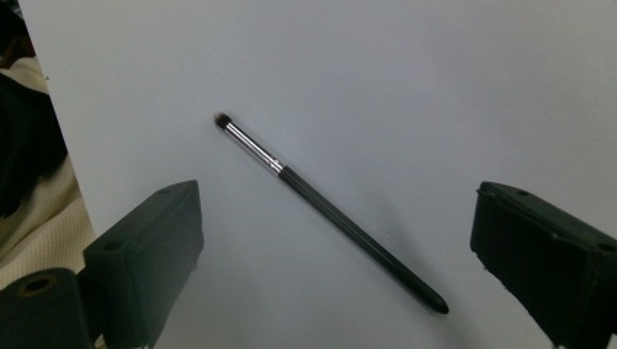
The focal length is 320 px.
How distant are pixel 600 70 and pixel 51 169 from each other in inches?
12.94

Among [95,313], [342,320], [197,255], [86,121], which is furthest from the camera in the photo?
[86,121]

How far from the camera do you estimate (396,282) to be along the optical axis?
15.3cm

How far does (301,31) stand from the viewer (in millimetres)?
187

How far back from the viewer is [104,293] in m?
0.061

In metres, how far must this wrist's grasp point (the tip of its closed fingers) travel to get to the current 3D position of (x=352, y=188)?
0.055

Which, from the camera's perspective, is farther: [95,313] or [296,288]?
[296,288]

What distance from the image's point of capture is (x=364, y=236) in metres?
0.156

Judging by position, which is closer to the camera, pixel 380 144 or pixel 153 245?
pixel 153 245

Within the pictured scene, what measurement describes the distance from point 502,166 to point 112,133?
22.0cm

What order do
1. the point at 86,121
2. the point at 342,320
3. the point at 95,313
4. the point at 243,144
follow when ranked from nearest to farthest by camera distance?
the point at 95,313 < the point at 342,320 < the point at 243,144 < the point at 86,121

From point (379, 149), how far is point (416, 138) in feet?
0.067

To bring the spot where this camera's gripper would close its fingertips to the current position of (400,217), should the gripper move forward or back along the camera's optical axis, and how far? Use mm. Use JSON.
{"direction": "forward", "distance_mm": 47}

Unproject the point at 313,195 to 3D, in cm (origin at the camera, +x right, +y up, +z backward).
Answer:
(0.3, -1.1, -16.3)

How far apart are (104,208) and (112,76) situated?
84mm

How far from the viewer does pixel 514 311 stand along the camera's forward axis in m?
0.144

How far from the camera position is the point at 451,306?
14.8 cm

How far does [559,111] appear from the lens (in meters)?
0.159

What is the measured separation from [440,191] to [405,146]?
2.9 centimetres

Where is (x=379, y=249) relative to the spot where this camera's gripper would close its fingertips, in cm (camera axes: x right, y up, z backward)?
(2.6, -3.0, -4.1)

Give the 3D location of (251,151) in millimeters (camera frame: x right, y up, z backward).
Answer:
(-32, 12, -177)

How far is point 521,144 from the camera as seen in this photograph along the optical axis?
6.22 inches

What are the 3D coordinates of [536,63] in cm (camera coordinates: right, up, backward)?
(12.0, 5.8, -16.5)

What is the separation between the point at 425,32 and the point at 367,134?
0.222ft

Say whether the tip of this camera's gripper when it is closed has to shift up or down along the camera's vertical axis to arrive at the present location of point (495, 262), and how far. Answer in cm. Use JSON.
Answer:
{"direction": "down", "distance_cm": 1.8}

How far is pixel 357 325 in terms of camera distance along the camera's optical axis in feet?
0.497

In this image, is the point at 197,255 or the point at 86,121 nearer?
the point at 197,255
